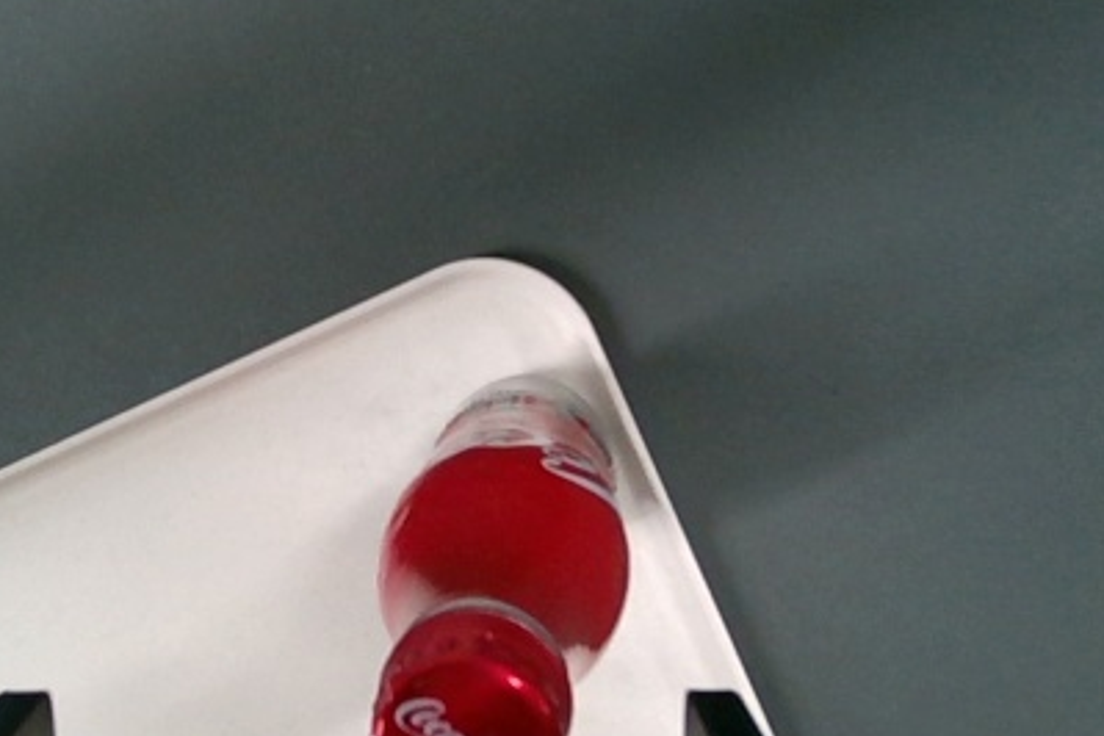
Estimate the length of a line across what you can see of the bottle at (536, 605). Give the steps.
Actual size ≈ 4.7 cm
Endpoints: (381, 598), (621, 610)
Size in the image = √((621 - 381)² + (610 - 598)²) = 240 px
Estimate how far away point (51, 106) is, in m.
0.326
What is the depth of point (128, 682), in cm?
34.0
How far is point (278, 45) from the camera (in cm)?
31.7
